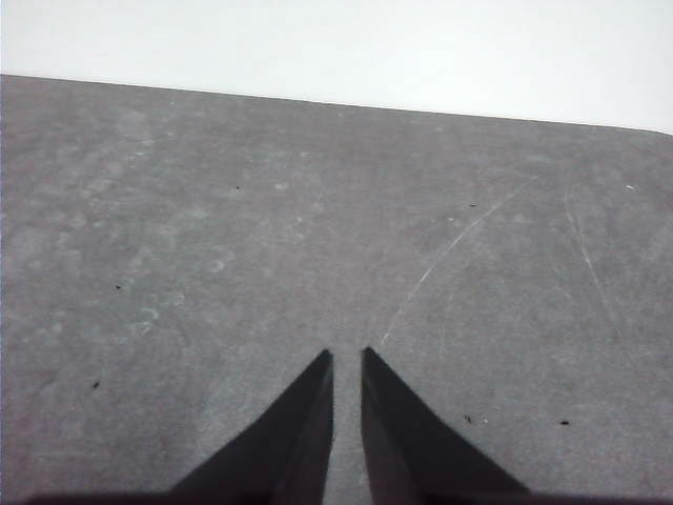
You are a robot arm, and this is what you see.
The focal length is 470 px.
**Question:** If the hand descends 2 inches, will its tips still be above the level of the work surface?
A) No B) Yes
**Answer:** B) Yes

